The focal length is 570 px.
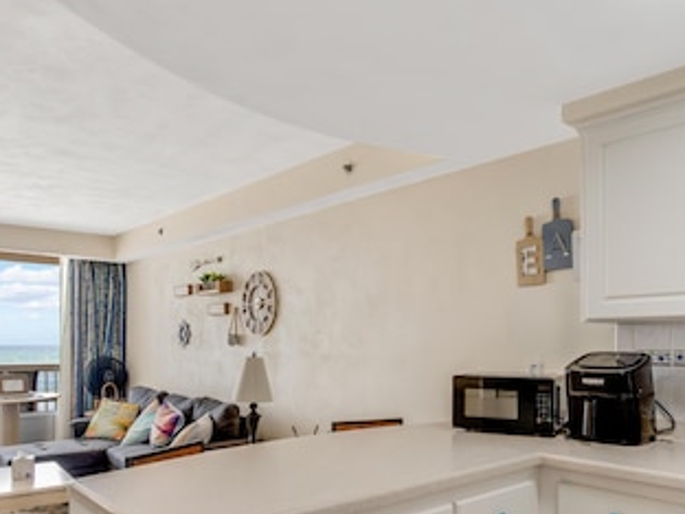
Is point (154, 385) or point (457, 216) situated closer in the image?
point (457, 216)

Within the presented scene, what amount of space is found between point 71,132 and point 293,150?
4.15 feet

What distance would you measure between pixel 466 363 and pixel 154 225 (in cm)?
408

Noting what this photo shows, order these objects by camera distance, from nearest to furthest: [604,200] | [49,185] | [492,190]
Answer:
[604,200] → [492,190] → [49,185]

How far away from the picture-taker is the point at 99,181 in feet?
15.1

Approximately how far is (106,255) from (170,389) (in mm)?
1853

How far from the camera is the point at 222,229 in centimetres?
498

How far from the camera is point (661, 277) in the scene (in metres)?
1.88

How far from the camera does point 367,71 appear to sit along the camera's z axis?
6.52 feet

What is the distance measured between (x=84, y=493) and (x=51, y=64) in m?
2.08

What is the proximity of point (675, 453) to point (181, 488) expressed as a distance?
5.18 ft

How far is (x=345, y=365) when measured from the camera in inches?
142

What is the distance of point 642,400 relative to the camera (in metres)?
1.90

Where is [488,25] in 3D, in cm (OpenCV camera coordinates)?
(43, -65, 172)

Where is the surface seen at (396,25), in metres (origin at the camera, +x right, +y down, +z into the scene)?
(0.17, -0.64, 1.73)

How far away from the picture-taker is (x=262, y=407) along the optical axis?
434cm

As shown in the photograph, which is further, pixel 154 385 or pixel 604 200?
pixel 154 385

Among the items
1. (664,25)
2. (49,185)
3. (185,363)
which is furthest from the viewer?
(185,363)

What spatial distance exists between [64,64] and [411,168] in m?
1.65

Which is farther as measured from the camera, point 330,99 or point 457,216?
point 457,216

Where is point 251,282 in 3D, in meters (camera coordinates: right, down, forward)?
(-0.71, 0.24, 4.68)

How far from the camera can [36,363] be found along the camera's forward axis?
7.03 m

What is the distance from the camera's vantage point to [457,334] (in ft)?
9.59
